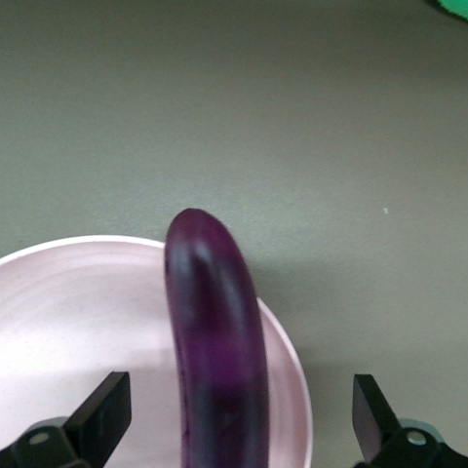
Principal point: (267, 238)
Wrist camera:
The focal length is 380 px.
Question: vector from the fingertips to the eggplant, camera axes (x forward, y right, z down), in millimeters?
Answer: -14, -11, -17

